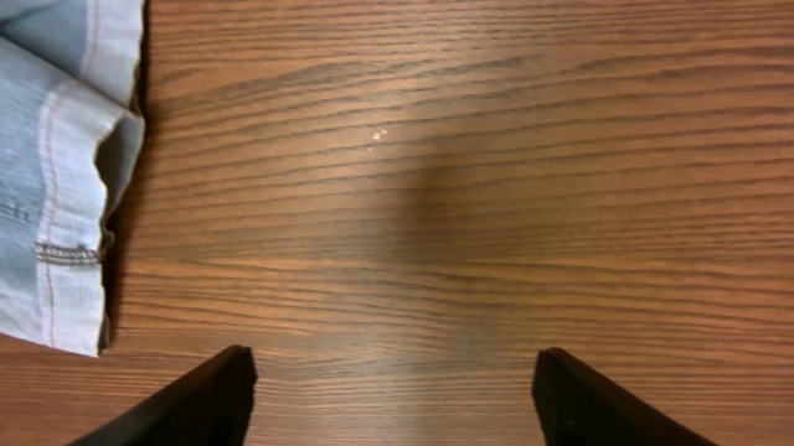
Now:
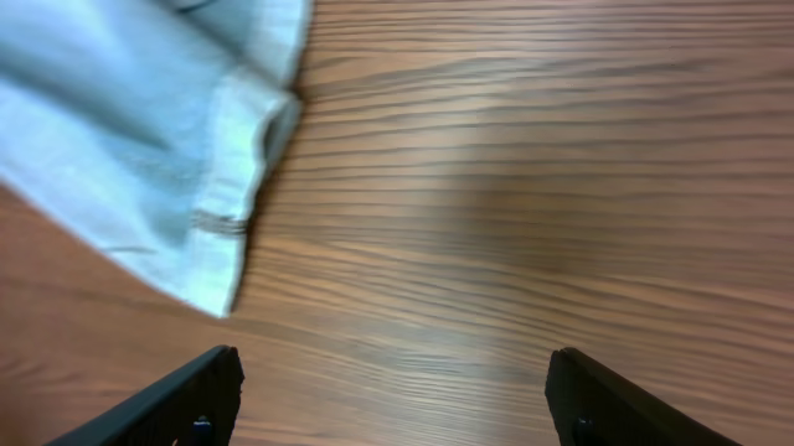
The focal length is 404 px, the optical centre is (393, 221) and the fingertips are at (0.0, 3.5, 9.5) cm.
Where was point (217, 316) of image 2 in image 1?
[89, 355]
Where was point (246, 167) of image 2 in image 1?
[90, 192]
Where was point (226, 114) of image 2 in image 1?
[57, 136]
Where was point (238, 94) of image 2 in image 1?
[68, 114]
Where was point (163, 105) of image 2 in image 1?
out of view
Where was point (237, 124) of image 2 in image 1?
[72, 146]
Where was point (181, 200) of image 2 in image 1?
[21, 234]
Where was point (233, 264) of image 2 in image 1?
[98, 297]
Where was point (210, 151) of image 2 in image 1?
[45, 177]
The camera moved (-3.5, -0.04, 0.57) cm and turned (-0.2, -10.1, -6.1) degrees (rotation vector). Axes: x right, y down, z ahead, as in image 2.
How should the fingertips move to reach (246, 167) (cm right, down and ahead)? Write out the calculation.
In image 1: (90, 192)
Lens distortion: small
Corrected for the turn = (90, 192) rotated by (0.2, 10.1, 6.1) degrees = (193, 168)
Disparity in x = 193 − 246 = -53 px
Pixels from centre = 193 − 393 = -200 px
Depth = (focal length × move right − pixels from centre × move ahead) ÷ disparity = (404 × (-3.5) − (-200) × 0.57) ÷ (-53) = (-1414 − (-114)) ÷ (-53) = -1300 ÷ (-53) = 24.5 cm
Right of the camera = (x − centre x) × depth ÷ focal length = (246 − 393) × 24.5 ÷ 404 = -8.9 cm
Down from the camera = (y − centre y) × depth ÷ focal length = (167 − 221) × 24.5 ÷ 404 = -3.3 cm
Offset = (right, down, depth) − fingertips = (-8.9, -3.3, 24.5) − (0.0, 3.5, 9.5) = (-8.9, -6.8, 15.0) cm
Would the fingertips close on that exact spot? no
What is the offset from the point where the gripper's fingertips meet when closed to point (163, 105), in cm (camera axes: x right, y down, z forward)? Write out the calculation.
In image 1: out of view, so can't triangulate
Depth ≈ 25.1 cm
Right of the camera ≈ -14.5 cm
Down from the camera ≈ -7.3 cm
Offset = (right, down, depth) − fingertips = (-14.5, -7.3, 25.1) − (0.0, 3.5, 9.5) = (-14.5, -10.8, 15.6) cm
Would the fingertips close on that exact spot? no
